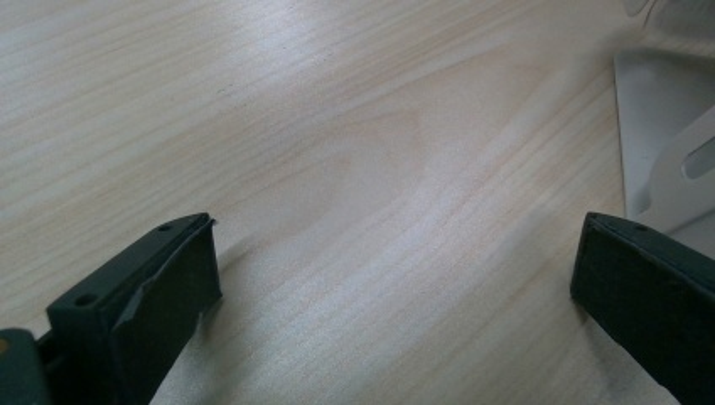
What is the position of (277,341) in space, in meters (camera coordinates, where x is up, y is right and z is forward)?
(-0.036, -0.021, 0.095)

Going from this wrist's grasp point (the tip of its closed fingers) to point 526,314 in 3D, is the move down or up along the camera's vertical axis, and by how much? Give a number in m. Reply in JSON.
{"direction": "down", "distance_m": 0.023}

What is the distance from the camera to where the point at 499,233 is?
0.108 m

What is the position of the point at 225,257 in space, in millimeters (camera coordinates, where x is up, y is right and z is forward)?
(-16, -38, 105)

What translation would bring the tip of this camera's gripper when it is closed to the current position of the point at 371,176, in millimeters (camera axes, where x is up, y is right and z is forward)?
(16, -5, 3)

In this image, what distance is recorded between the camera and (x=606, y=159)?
12.0cm

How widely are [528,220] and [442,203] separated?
2.6cm

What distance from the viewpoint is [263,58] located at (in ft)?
0.458

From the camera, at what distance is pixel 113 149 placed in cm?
12.1

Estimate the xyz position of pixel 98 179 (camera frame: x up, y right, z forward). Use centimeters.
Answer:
(0.7, -8.3, 11.6)

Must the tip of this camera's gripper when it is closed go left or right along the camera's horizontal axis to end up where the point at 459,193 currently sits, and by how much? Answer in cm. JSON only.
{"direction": "right", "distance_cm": 2.2}

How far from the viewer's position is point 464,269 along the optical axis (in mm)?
103

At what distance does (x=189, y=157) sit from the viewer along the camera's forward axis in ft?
0.392

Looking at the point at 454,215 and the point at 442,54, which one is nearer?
the point at 454,215

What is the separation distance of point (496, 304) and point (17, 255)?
0.447 ft

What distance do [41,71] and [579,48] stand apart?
20.6 centimetres

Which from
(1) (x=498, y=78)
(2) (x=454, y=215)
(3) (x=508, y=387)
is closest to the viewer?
(3) (x=508, y=387)

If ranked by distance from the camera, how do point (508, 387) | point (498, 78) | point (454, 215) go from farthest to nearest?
point (498, 78), point (454, 215), point (508, 387)

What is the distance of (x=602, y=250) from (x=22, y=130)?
0.578ft

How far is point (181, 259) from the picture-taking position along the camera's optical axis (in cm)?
7.1

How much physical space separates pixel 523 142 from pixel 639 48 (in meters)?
0.070

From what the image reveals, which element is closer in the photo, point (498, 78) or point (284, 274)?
point (284, 274)

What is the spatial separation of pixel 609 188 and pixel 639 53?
0.065 meters

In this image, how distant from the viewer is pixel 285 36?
0.145 meters

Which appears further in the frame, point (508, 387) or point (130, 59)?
point (130, 59)

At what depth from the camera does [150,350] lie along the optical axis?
0.201 ft

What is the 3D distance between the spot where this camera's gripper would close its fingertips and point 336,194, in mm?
19
